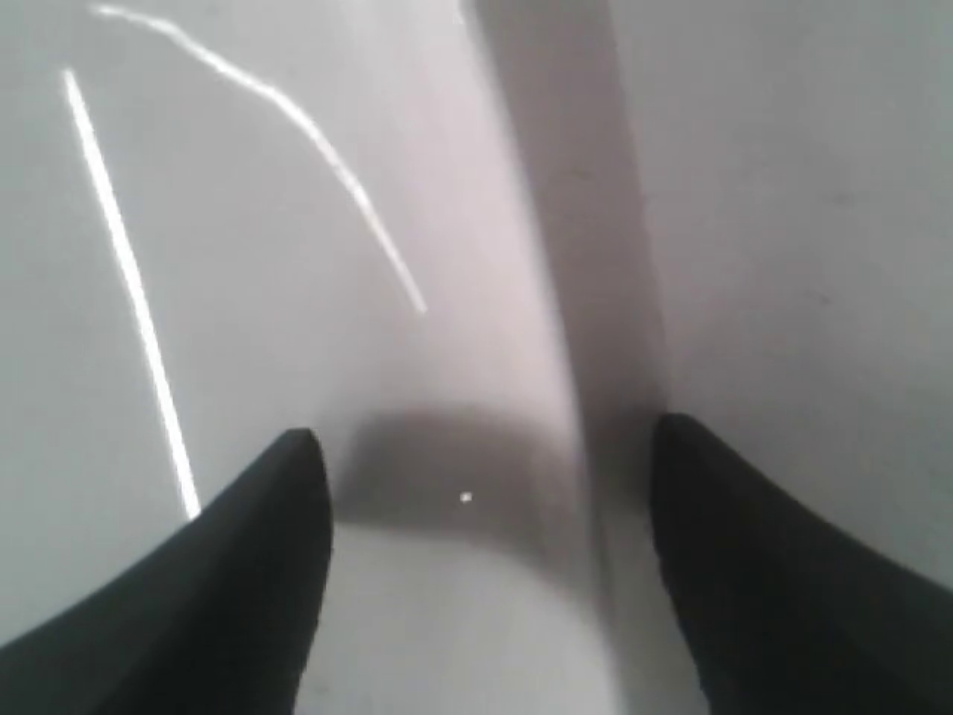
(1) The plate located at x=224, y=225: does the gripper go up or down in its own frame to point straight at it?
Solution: up
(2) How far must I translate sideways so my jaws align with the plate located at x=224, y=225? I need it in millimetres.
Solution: left 39
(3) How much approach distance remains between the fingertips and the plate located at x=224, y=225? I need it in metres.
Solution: 0.014
